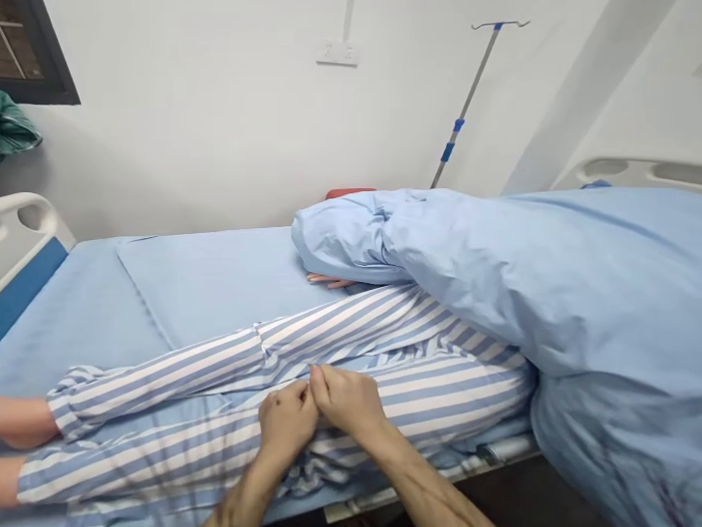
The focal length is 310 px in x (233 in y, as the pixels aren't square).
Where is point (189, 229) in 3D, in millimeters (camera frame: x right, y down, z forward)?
(-753, -205, 1323)

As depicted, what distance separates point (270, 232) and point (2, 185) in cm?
110.3

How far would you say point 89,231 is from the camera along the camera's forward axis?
1.219 metres

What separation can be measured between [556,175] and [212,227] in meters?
1.640

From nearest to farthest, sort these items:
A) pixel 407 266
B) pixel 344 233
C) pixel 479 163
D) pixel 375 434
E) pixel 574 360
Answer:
1. pixel 375 434
2. pixel 574 360
3. pixel 407 266
4. pixel 344 233
5. pixel 479 163

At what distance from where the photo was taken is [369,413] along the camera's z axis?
1.296 ft

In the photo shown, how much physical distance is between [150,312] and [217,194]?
2.801ft

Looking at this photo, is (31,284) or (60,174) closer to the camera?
(31,284)

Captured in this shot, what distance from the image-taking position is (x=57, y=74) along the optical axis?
0.858 m

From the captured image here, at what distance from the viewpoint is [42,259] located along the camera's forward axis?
68.3 cm

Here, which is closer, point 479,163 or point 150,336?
point 150,336

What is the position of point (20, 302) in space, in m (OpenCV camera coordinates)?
(-0.742, 0.119, 0.596)

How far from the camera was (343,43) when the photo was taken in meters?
1.103

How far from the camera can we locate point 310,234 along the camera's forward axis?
2.531ft

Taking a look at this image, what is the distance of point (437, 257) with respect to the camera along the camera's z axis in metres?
0.566

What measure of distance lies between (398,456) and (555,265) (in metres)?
0.367

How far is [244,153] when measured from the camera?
1.223 metres

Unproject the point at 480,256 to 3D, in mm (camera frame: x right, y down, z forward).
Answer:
(197, -17, 529)

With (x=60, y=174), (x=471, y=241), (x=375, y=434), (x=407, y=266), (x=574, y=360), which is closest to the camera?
(x=375, y=434)

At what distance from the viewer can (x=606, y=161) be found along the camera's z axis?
1497 millimetres

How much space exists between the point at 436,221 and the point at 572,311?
10.99 inches

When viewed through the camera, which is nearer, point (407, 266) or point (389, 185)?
point (407, 266)

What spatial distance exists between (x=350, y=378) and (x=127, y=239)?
2.961ft
